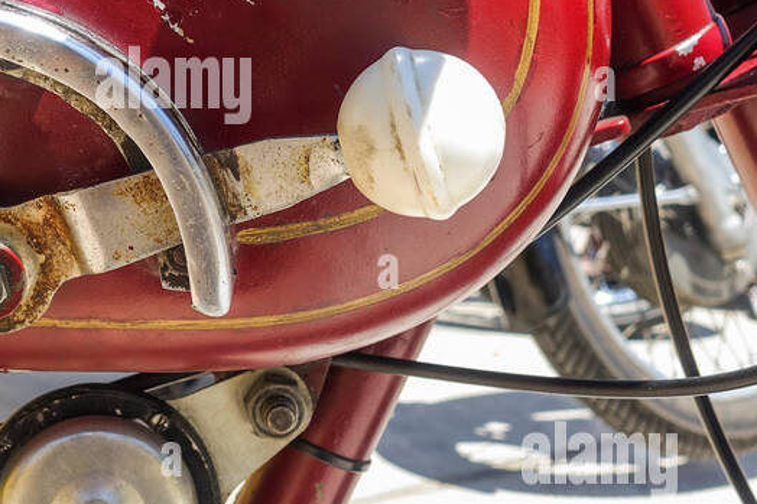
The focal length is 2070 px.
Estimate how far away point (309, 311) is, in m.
1.278
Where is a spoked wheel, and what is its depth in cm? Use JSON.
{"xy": [707, 293], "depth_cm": 326.9}
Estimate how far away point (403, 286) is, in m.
1.277
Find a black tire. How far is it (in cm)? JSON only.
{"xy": [607, 355], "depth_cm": 285.5}
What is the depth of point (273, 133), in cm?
124.7
